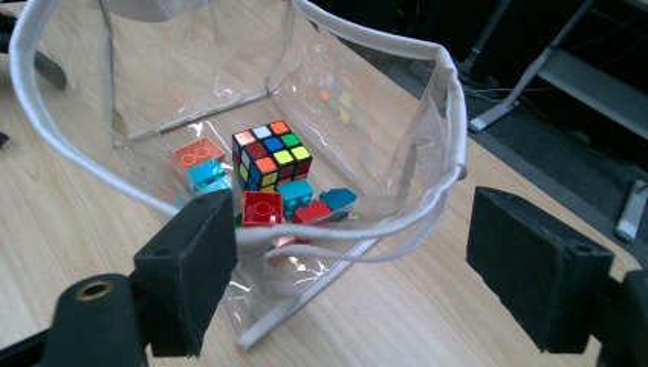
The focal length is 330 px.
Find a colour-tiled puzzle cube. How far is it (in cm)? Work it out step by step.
Location: (271, 156)
Endpoints: (236, 167), (303, 147)
Span in the image = sqrt((303 - 236)^2 + (167 - 147)^2) = 70 px
Actual span: about 6.8 cm
Depth = focal length * actual span / span in the image = 330 * 6.8 / 70 = 32.1 cm
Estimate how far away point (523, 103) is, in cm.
197.2
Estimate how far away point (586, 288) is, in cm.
6.2
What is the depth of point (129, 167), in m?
0.325
